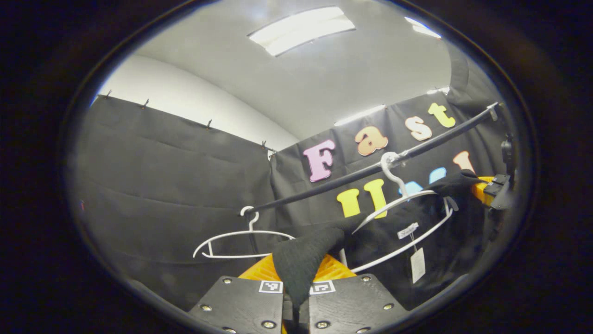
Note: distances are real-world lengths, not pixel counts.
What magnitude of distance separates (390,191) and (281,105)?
242.1cm

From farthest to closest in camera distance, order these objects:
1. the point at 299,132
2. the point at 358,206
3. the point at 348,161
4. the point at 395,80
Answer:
the point at 299,132 → the point at 395,80 → the point at 348,161 → the point at 358,206

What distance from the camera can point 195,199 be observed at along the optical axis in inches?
27.88

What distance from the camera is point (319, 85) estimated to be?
2.074m

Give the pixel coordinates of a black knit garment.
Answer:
[305, 253]

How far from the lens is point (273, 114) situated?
2.704m

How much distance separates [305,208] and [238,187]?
20.37 inches

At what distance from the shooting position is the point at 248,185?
3.622 feet

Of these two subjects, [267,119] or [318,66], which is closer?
[318,66]

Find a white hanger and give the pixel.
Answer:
(405, 196)

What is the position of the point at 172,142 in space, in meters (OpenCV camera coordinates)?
(-0.844, -0.206, 0.739)

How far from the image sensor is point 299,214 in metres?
1.029

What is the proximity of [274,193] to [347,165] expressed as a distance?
2.129 ft

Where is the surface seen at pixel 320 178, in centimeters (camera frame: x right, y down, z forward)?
(19.0, 8.3, 110.9)

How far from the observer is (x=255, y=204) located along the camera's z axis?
1.040 metres

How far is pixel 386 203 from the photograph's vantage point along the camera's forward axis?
736 mm

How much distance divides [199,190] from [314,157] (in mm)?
919

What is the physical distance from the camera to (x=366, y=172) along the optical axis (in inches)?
10.39

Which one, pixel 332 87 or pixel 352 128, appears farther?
pixel 332 87

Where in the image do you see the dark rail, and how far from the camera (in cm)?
[333,183], 29.7 cm
